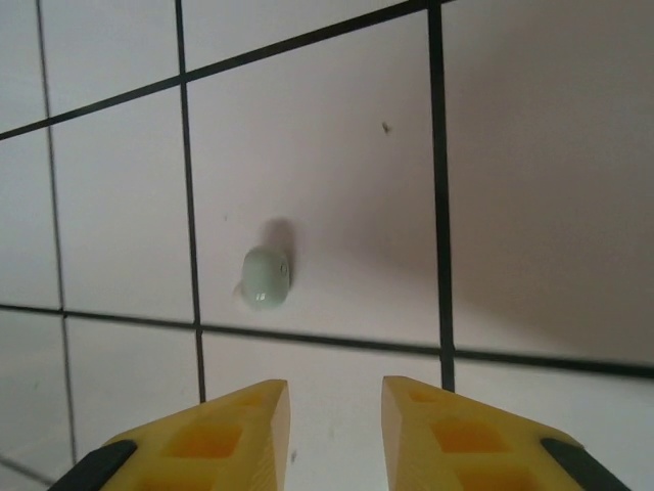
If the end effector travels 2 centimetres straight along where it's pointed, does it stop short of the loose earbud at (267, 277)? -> Yes
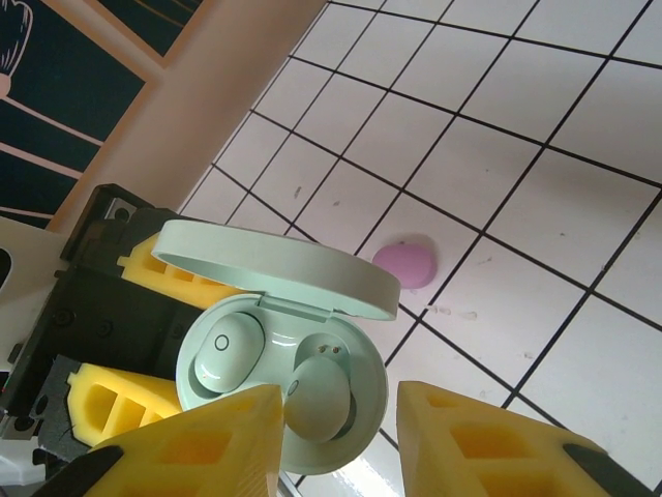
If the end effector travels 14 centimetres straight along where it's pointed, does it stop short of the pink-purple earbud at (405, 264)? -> Yes
